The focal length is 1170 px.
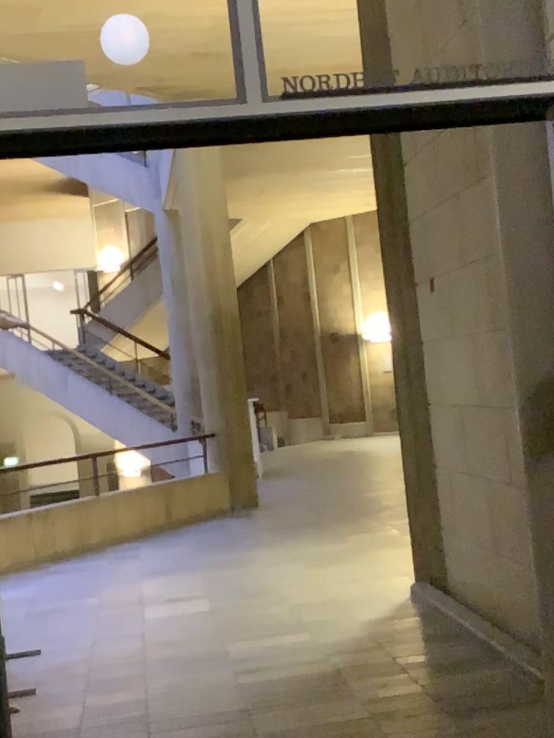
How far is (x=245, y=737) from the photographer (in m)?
4.75

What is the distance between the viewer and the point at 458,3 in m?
4.35

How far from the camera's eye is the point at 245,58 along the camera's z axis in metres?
3.05

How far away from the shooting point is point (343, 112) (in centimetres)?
307
